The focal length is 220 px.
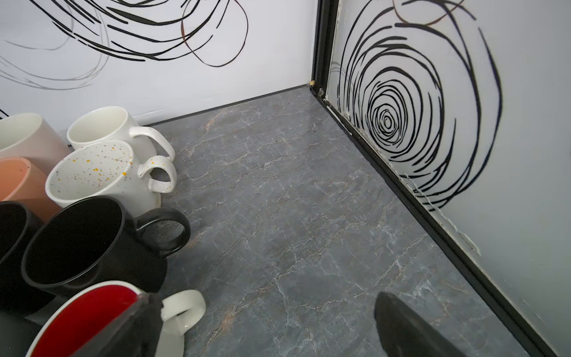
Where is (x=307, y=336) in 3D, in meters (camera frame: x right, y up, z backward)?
(0.020, -0.144, -0.220)

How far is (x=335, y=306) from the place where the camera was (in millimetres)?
236

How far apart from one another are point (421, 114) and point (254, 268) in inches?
11.73

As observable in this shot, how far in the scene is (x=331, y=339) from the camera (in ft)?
0.72

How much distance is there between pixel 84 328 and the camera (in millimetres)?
178

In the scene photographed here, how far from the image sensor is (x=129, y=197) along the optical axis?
236mm

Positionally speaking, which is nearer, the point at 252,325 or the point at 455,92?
the point at 252,325

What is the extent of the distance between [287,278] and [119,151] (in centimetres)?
25.4

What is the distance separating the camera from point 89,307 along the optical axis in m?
0.17

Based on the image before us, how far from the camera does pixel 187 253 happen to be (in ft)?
0.89

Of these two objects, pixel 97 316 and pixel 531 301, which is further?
pixel 531 301

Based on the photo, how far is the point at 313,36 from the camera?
1.557ft

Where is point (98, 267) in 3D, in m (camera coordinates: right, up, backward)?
(-0.151, -0.067, -0.168)

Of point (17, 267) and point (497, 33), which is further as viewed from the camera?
point (497, 33)

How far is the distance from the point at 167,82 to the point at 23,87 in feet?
0.76

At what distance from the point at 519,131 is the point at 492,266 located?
0.15 m

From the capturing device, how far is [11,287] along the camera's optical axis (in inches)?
6.73
